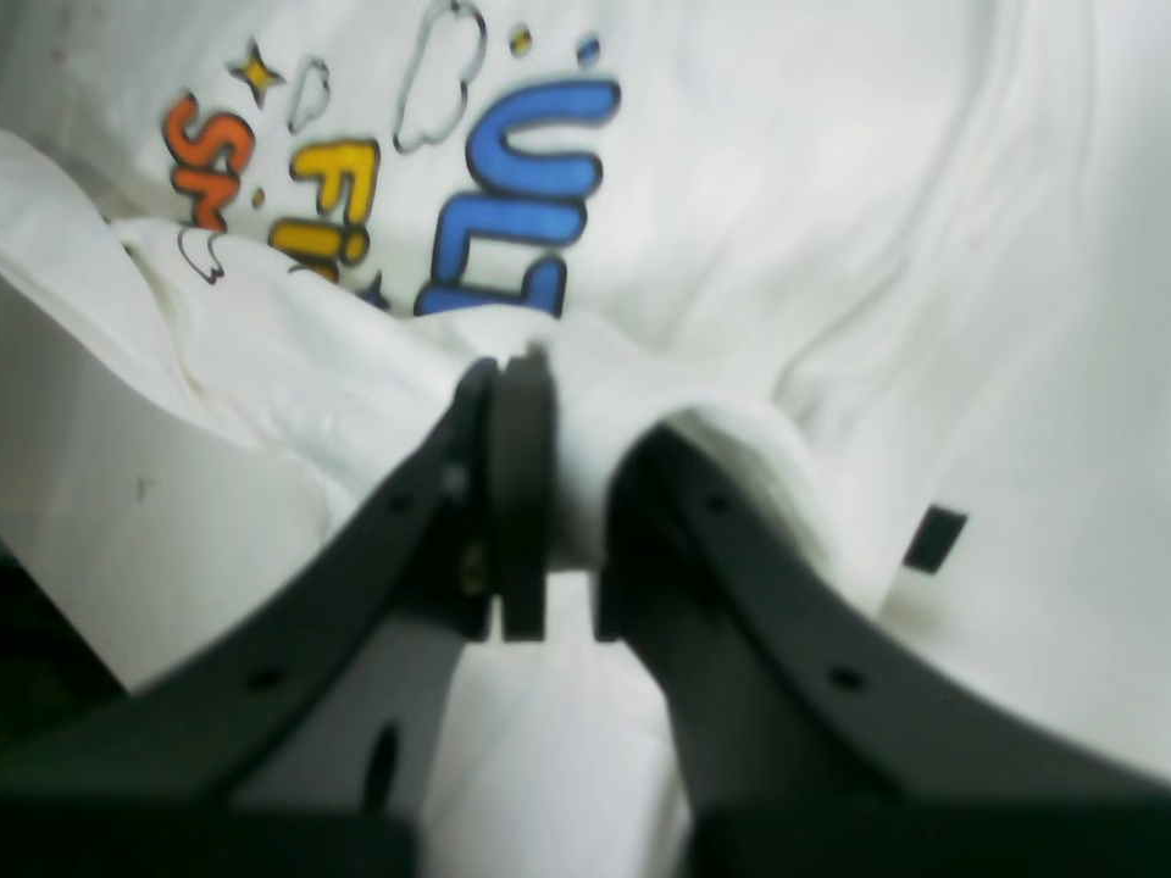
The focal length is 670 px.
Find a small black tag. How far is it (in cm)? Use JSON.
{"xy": [942, 526], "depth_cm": 17.0}
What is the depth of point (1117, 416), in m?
0.155
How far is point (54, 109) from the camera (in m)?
0.534
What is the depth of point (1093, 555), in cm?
15.3
